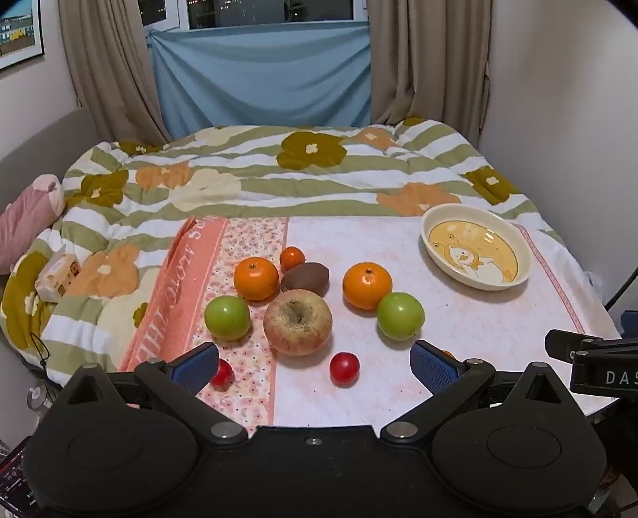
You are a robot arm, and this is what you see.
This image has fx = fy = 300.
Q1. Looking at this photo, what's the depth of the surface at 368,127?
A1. ~125.0 cm.

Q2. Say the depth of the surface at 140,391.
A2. ~8.3 cm.

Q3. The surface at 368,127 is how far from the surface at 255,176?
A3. ~63.4 cm.

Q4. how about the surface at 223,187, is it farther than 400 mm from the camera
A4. Yep.

